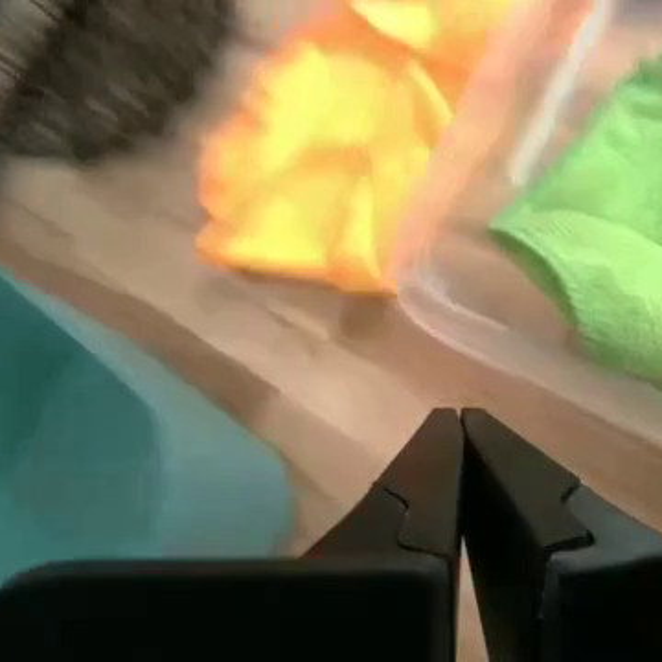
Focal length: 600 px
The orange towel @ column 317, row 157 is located 35.4 centimetres from the end effector's fingertips.
